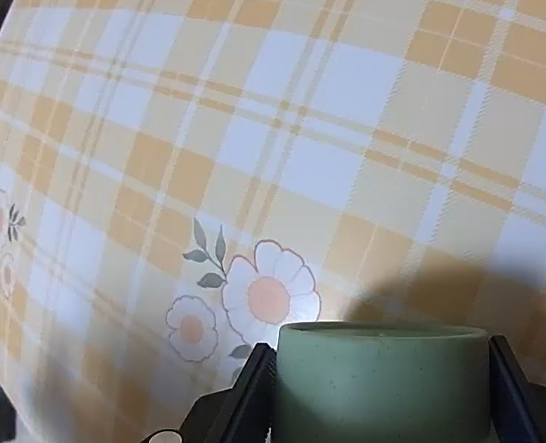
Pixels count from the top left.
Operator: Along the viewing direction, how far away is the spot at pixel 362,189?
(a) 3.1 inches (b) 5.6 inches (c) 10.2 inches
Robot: (b)
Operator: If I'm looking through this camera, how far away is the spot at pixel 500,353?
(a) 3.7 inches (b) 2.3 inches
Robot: (a)
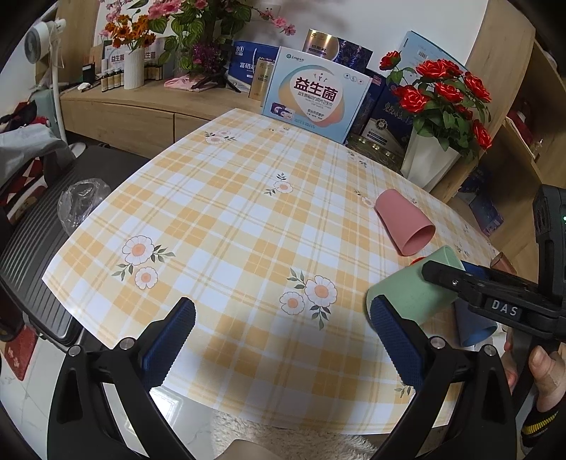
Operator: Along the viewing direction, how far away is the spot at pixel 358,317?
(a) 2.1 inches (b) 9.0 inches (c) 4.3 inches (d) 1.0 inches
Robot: (b)
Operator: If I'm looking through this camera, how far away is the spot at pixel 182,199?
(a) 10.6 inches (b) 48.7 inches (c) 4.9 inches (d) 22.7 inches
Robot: (a)
